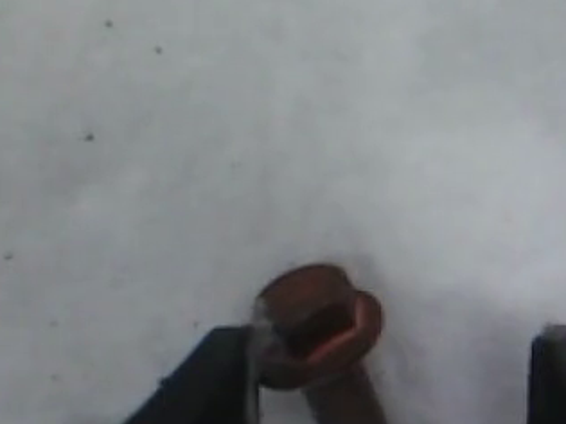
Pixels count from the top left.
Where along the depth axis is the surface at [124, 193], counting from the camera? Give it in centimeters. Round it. 13 centimeters
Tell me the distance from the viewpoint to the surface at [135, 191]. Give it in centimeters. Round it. 13 centimeters
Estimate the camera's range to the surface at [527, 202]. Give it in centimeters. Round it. 13 centimeters
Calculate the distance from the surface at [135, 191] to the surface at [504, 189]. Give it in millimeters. 54 millimeters
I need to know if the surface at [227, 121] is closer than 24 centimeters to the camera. yes
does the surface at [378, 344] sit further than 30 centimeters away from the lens no
